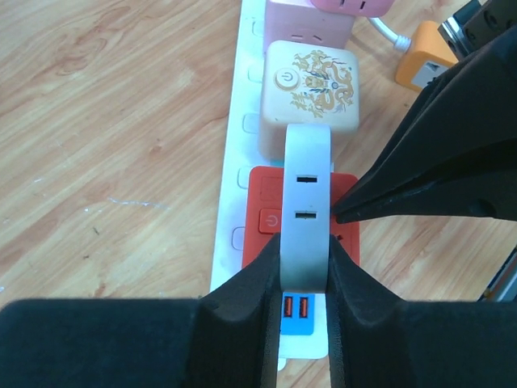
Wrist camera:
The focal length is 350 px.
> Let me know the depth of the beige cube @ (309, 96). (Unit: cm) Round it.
20
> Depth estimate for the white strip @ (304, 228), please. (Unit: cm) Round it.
12
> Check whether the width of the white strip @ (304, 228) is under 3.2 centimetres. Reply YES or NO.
YES.
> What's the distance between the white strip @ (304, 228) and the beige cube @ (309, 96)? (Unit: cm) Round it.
10
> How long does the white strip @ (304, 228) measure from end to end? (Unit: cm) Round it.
6
